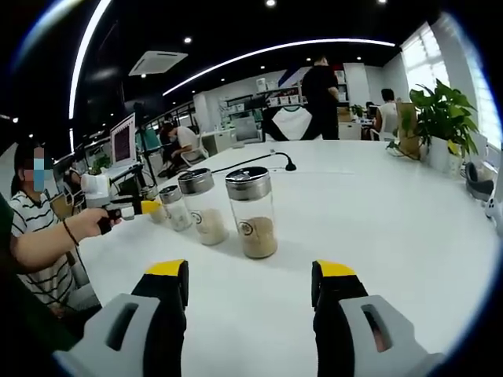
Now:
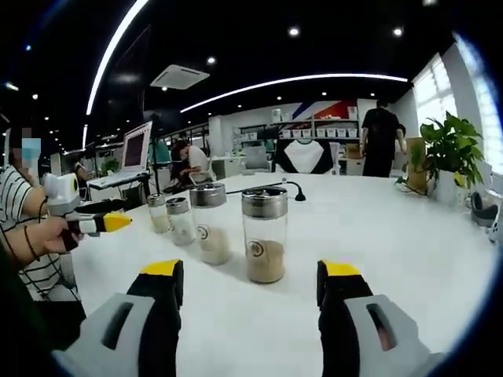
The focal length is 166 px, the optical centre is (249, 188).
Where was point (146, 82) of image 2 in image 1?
[124, 74]
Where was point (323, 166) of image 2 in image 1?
[313, 132]
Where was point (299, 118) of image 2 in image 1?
[285, 85]
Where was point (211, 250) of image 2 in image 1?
[207, 232]
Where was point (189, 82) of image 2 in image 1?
[167, 65]
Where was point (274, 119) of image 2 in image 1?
[260, 88]
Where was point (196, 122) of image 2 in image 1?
[180, 102]
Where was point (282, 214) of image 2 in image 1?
[266, 193]
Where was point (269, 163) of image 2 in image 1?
[260, 132]
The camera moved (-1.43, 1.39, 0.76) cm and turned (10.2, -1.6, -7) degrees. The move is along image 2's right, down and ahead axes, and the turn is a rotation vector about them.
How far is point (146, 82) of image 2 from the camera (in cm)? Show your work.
Match in image 1: (124, 74)
Lens distortion: too large to triangulate
Depth: about 242.8 cm
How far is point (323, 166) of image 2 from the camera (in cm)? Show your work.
Match in image 1: (313, 132)
Lens distortion: too large to triangulate
Depth: about 117.8 cm
